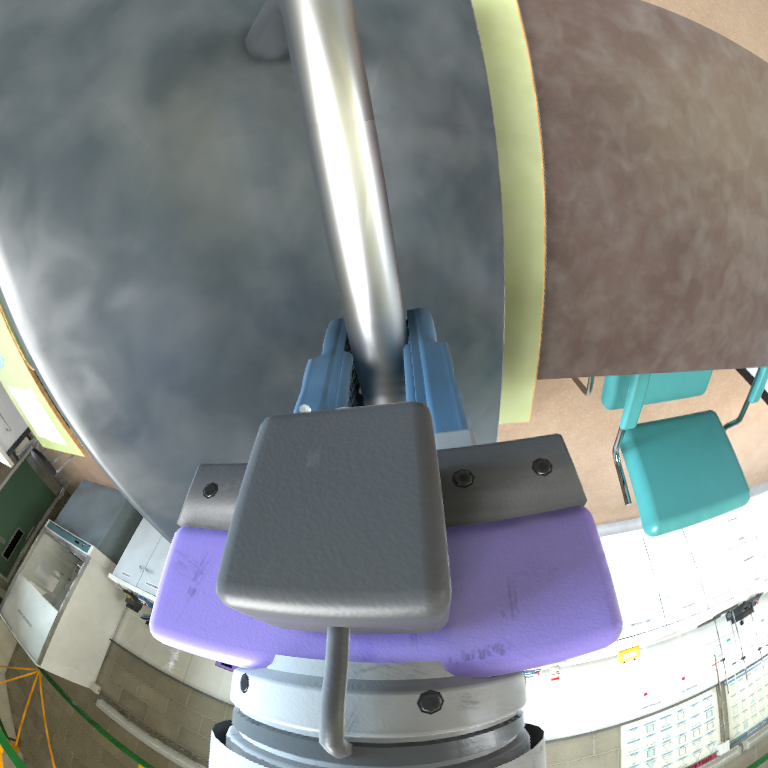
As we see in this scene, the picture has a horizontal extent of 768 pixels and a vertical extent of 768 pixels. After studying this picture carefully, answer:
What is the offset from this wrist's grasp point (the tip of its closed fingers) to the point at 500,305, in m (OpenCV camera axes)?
(0.094, -0.041, 0.095)

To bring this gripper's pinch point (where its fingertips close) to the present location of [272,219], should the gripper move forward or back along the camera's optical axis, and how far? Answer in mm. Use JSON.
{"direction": "back", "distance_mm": 21}

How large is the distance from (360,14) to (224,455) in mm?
257

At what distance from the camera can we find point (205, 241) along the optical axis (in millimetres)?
123

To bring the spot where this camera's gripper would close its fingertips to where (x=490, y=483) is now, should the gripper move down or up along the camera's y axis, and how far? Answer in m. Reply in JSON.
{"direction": "down", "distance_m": 0.042}

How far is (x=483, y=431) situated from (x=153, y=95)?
0.348 meters

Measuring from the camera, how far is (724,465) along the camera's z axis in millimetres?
577

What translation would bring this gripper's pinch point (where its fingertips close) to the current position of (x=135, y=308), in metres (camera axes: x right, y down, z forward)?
(-0.108, -0.011, -0.041)

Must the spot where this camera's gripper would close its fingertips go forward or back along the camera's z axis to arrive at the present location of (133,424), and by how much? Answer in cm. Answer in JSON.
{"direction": "back", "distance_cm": 2.4}

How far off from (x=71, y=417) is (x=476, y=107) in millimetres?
293

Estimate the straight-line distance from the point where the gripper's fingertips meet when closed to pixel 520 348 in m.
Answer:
0.397

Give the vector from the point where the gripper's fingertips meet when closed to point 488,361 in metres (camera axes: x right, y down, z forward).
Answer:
(0.088, 0.003, 0.116)

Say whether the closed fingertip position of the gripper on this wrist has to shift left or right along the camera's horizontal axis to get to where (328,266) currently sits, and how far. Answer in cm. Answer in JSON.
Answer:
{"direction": "left", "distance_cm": 2.8}

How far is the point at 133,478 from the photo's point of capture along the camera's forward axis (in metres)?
0.141

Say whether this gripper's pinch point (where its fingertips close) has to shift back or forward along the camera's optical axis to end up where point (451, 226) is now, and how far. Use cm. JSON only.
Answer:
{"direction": "forward", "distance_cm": 3.7}

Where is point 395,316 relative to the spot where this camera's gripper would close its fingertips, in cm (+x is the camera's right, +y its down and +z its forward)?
(0.5, -0.3, -3.6)

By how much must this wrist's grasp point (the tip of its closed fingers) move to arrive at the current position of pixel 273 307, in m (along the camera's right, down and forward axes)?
(-0.053, -0.016, -0.002)

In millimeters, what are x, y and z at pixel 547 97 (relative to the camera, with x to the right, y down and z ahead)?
(225, -395, 303)

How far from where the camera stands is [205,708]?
154.6 centimetres

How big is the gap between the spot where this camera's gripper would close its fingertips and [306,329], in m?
0.042
